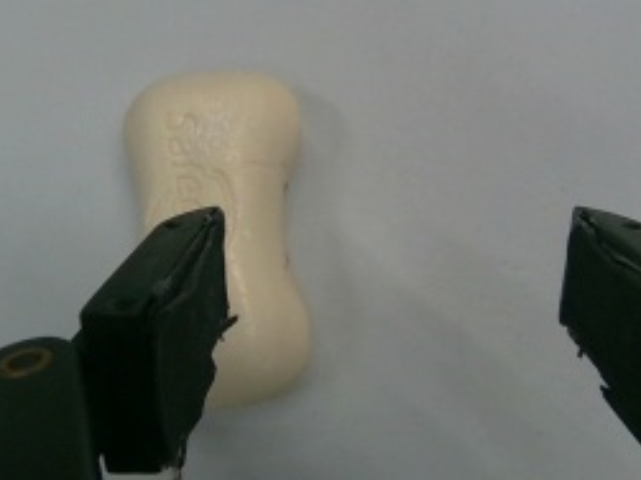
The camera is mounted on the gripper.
> Give the depth of the soap at (x=256, y=271) relative to the camera. Report lengths in cm. No need to be exact. Digits only.
14
> From the camera, how far is point (x=95, y=162), in cm? No need to be exact. Digits only.
18
> Out of point (x=639, y=478) and point (x=264, y=8), which is closer in?
point (x=639, y=478)
